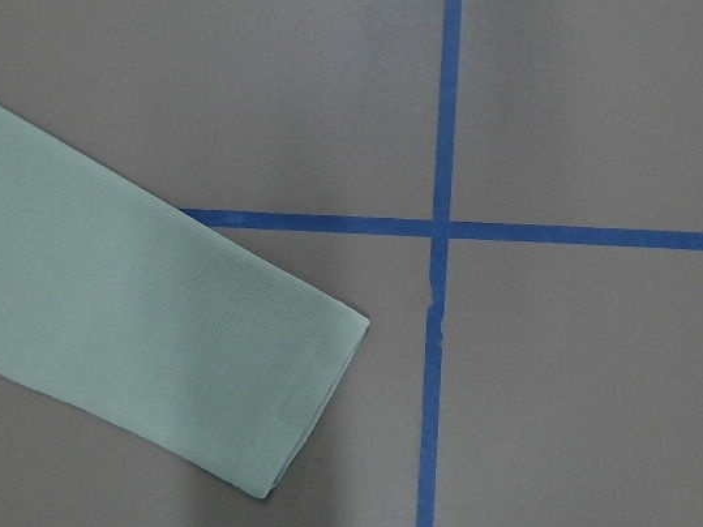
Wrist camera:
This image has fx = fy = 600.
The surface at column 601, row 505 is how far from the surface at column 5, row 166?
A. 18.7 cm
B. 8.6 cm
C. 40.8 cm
C
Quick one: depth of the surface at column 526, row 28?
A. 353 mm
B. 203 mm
A
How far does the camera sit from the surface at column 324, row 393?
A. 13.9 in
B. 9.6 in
A
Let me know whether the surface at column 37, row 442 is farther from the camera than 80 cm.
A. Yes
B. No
B
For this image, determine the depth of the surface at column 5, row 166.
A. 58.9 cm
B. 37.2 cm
B
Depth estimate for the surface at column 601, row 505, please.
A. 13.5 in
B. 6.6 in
A
